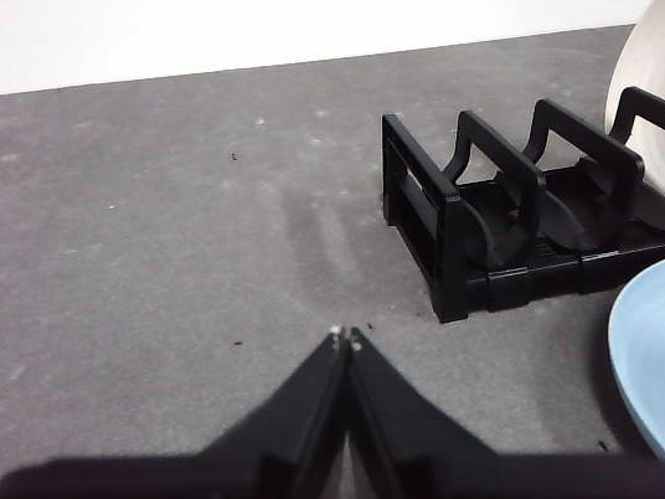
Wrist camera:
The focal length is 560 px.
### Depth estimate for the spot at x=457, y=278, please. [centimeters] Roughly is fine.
It's roughly 30 cm from the lens.

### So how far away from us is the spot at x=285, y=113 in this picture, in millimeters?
The depth is 595 mm.

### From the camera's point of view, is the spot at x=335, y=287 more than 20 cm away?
yes

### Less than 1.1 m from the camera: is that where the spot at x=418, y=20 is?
yes

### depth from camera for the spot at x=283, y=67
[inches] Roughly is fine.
The camera is 29 in from the spot at x=283, y=67.

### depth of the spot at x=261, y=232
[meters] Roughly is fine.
Its depth is about 0.40 m.

